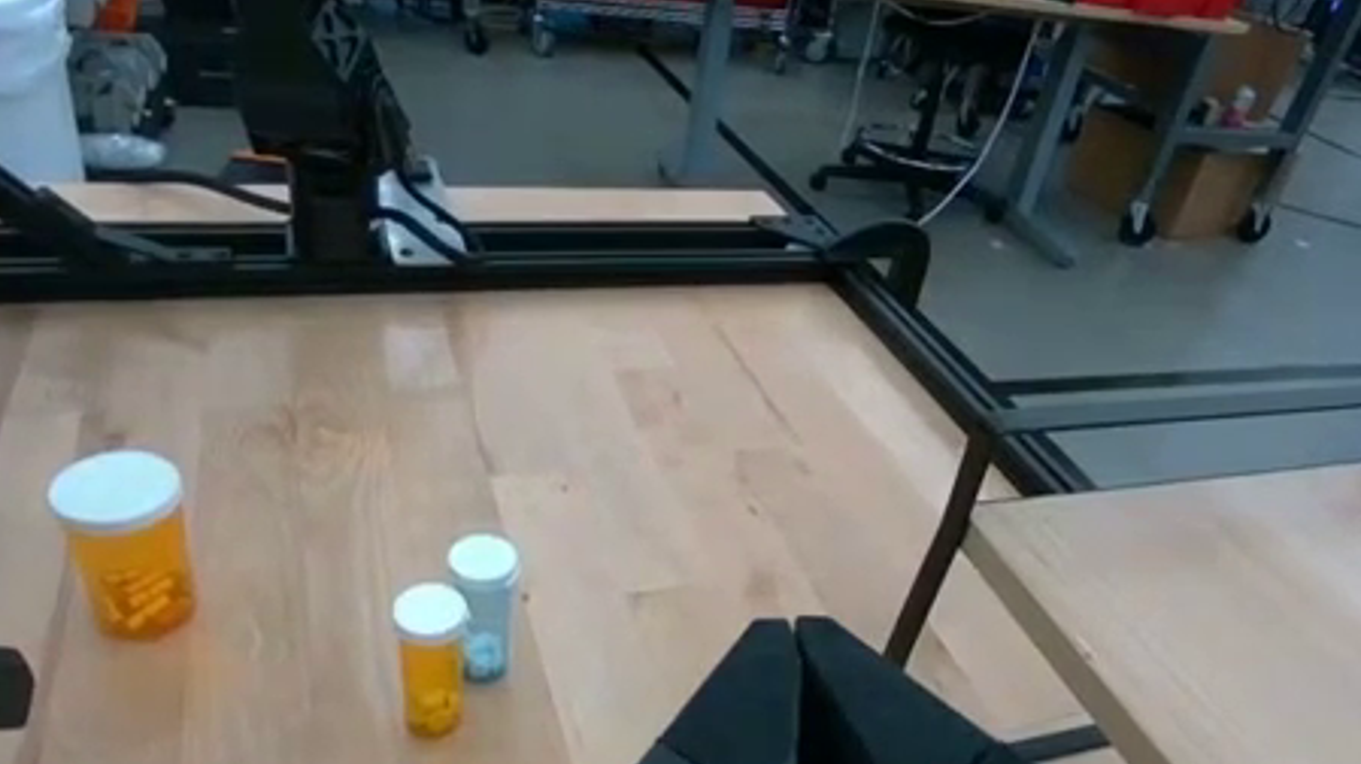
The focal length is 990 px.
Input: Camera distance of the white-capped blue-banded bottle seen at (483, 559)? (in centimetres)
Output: Approx. 37.7 cm
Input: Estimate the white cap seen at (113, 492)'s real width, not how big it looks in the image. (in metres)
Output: Approx. 0.046 m
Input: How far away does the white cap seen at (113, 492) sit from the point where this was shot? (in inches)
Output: Approx. 14.6 in
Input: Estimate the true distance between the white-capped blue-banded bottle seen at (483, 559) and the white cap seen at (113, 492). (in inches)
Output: Approx. 5.6 in
